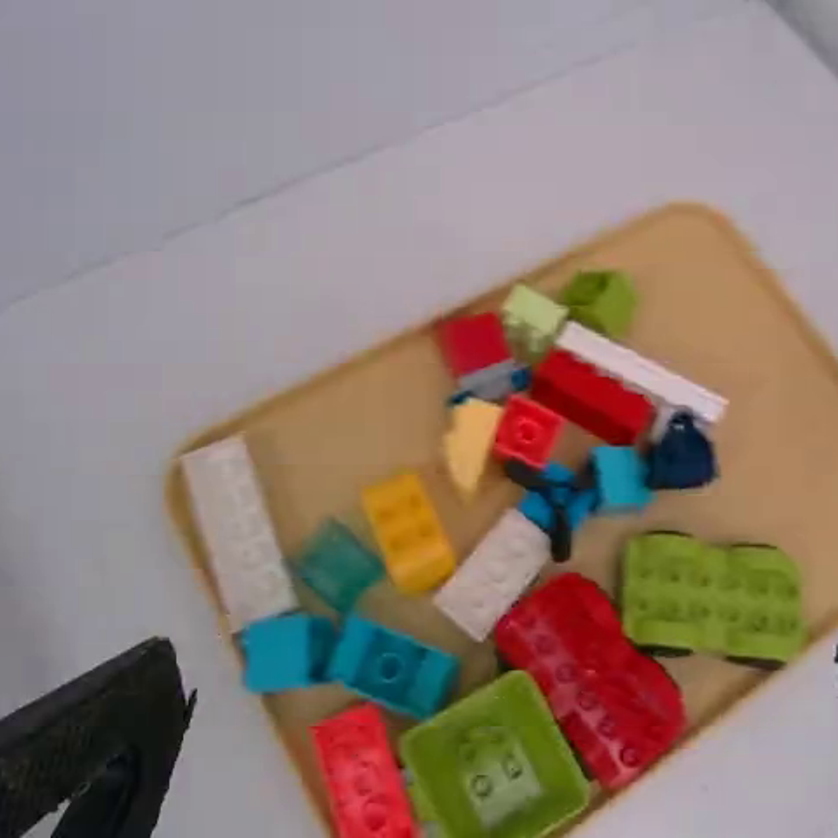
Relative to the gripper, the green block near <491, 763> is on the left.
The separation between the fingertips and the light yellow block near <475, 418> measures 27.0 centimetres.
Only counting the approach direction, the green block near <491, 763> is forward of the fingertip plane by 14.3 centimetres.
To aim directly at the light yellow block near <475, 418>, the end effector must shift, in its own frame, down.
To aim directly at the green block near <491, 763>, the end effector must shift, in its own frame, down.
